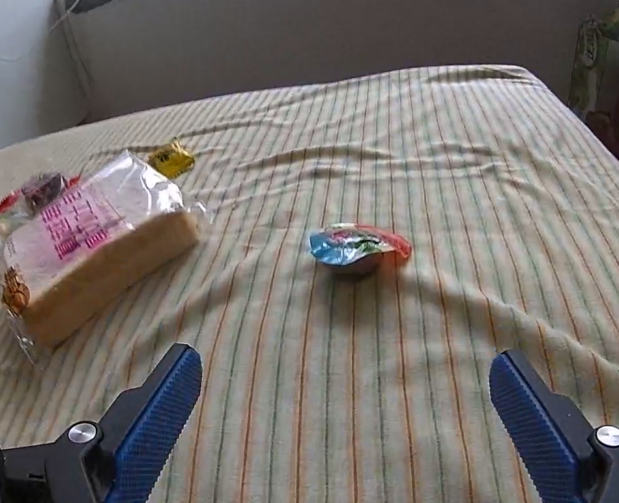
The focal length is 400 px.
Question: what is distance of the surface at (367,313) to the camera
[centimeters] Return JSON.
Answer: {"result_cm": 15.9}

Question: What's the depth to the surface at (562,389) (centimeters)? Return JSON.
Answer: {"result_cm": 11.6}

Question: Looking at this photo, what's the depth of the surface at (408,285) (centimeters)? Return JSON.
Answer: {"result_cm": 16.6}

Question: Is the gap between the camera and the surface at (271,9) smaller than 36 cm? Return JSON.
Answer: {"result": false}

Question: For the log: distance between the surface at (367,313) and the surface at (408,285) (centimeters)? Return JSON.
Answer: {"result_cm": 2.3}

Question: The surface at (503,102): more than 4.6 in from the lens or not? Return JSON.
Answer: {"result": true}

